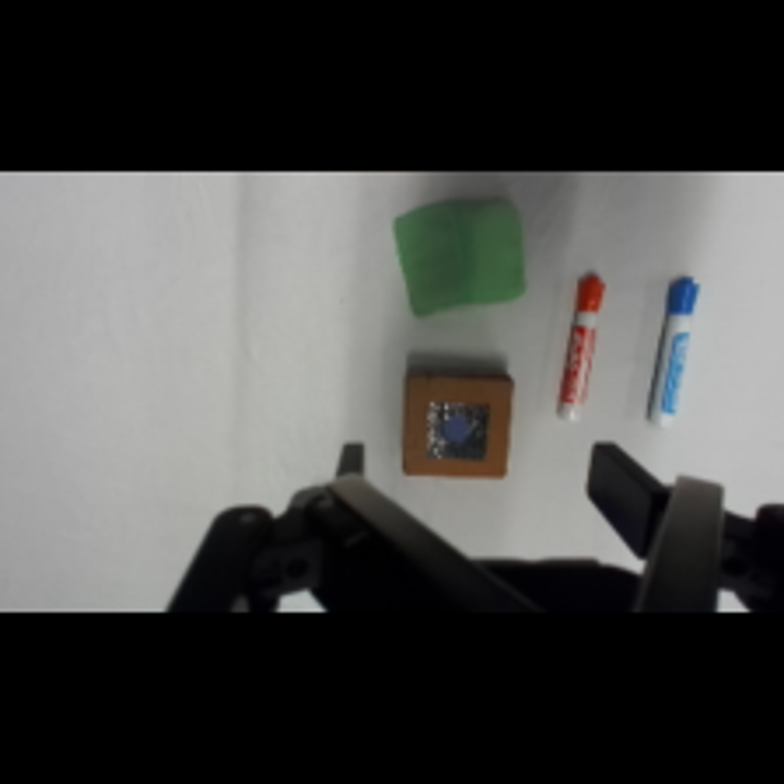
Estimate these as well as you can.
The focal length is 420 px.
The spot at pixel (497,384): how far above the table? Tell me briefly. It's 1.3 inches up.
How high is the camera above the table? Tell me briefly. It's 15.4 inches up.
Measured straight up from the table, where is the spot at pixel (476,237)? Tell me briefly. It's 1.8 inches up.
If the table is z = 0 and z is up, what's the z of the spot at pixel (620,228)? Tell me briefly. It's 0.0 inches up.
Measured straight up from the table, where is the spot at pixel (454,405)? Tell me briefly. Its height is 1.4 inches.
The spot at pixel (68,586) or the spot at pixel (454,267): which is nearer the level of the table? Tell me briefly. It's the spot at pixel (68,586).
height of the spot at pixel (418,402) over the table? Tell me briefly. Its height is 1.5 inches.
